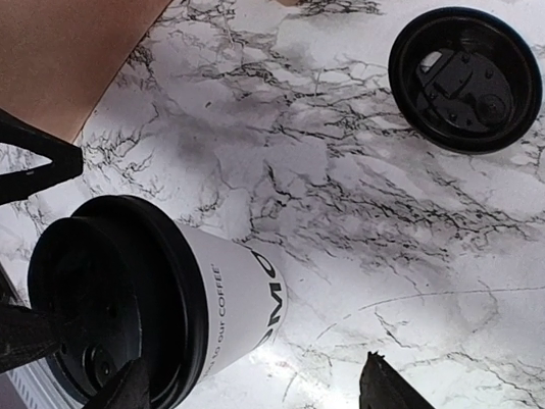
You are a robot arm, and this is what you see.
Tell me the depth offset from the spot at pixel column 519, row 340 to the spot at pixel column 18, row 240. Measure in centimetres. Round it.
Answer: About 20 cm.
Tell me the depth offset from the spot at pixel column 56, row 175 to the loose round black plastic lid at column 465, row 81. Measure in centimetres. Round it.
Answer: About 3 cm.
Tell me the depth offset from the spot at pixel column 518, row 268 to the spot at pixel column 143, row 146. Measure in centimetres. Round it.
Answer: About 12 cm.
Tell me the depth offset from the spot at pixel column 459, row 376 to the spot at pixel column 20, row 98. Measure in centimetres. Round it.
Answer: About 9 cm.
How far do you reckon the loose round black plastic lid at column 465, row 81 is from the spot at pixel column 143, row 146 in centimetres? Round it.
Answer: About 24 cm.
